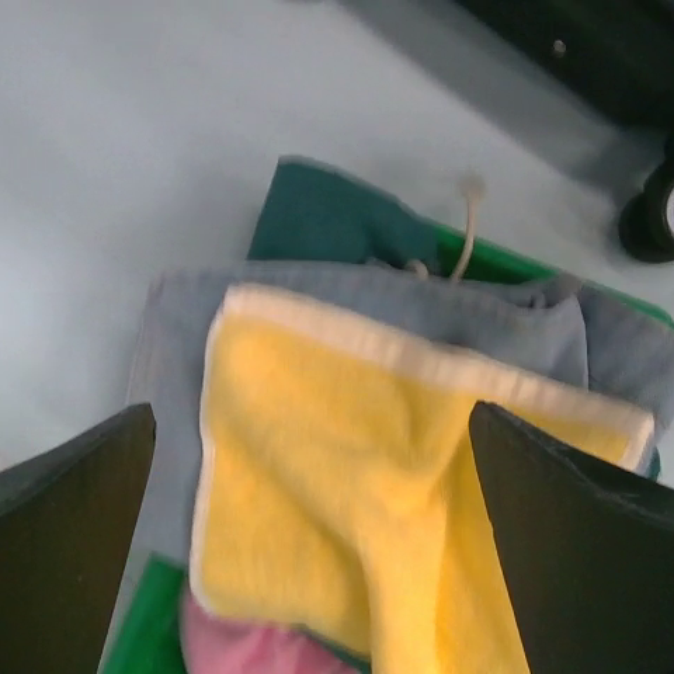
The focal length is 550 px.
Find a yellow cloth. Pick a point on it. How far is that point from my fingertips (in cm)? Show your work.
Where the fingertips would meet: at (309, 406), depth ≈ 14.9 cm
Yellow cloth: at (341, 523), depth ≈ 26.3 cm
Ahead = object depth − fingertip depth = 26.3 − 14.9 = 11.4 cm
Right of the fingertips ≈ 1.4 cm
Down from the fingertips ≈ 7.0 cm
Total distance = √(ahead² + right² + down²) = √(11.4² + 1.4² + 7.0²) = 13.5 cm
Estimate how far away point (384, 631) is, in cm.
25.9
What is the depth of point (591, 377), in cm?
28.5
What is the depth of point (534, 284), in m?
0.306
